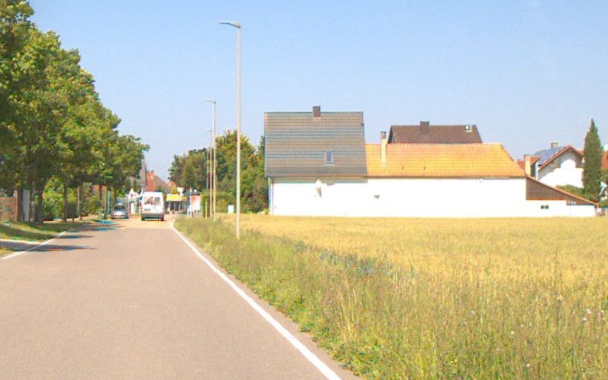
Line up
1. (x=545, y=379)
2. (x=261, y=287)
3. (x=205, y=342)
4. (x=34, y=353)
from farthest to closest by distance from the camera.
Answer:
(x=261, y=287)
(x=205, y=342)
(x=34, y=353)
(x=545, y=379)

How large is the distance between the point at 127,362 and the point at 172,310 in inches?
232

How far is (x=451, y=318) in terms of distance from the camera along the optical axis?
9.26 meters

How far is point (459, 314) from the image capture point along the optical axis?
9291 mm

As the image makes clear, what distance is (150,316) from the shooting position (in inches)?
661

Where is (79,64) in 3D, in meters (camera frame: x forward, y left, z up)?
(74.61, 13.70, 7.30)

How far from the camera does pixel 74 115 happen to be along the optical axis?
65.9 m

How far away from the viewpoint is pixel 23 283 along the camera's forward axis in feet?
75.6

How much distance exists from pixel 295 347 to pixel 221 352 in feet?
3.05

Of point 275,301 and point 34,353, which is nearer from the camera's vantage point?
point 34,353

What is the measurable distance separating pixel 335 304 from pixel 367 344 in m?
2.21

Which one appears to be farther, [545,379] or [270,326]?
[270,326]

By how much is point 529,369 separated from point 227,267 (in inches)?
886

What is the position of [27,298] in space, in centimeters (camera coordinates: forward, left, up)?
(1930, 439, -164)

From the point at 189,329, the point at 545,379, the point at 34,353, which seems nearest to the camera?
the point at 545,379

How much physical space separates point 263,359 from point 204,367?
92cm

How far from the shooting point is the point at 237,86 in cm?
4799

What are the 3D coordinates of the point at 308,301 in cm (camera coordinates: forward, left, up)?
(1736, -5, -149)

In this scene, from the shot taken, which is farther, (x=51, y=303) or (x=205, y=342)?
(x=51, y=303)

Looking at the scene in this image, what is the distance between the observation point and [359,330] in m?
12.3

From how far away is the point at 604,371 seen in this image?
24.4 feet

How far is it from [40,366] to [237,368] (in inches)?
72.6

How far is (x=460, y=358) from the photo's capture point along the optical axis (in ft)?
29.9
